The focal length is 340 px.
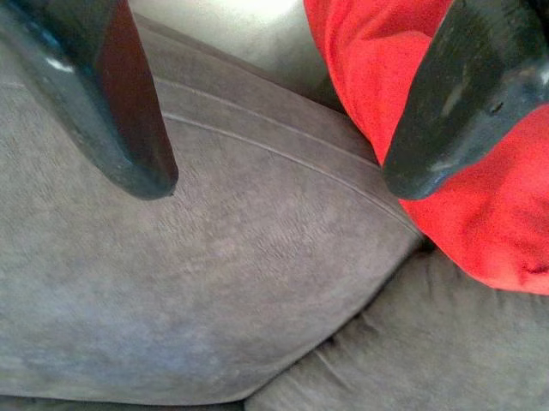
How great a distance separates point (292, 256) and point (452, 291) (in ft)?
0.522

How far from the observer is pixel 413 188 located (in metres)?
0.090

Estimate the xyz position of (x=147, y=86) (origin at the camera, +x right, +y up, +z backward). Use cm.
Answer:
(-2.9, 2.7, -7.6)

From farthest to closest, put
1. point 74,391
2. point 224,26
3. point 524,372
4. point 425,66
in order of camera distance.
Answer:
point 224,26, point 74,391, point 524,372, point 425,66

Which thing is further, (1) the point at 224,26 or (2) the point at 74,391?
(1) the point at 224,26

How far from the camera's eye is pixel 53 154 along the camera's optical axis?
0.255 metres

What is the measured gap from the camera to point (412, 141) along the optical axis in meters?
0.084

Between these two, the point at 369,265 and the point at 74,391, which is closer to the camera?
the point at 369,265

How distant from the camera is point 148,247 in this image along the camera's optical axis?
0.298 meters

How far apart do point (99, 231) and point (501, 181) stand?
0.309 m

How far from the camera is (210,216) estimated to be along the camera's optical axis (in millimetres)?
298

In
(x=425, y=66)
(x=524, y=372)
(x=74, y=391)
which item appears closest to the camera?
(x=425, y=66)

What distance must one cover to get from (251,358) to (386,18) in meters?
0.459

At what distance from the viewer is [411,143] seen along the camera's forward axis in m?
0.085

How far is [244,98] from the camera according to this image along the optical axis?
0.336 m

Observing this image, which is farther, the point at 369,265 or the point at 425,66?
the point at 369,265

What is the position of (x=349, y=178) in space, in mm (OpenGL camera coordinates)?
(73, 26, -337)

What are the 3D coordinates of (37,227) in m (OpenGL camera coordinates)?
(-0.194, -0.018, -0.273)

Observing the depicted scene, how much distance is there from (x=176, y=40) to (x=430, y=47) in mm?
362

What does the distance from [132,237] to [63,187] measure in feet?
0.217

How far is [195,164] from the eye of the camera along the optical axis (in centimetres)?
28.6

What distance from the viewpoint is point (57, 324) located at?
0.344 meters

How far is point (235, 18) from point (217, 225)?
471 mm
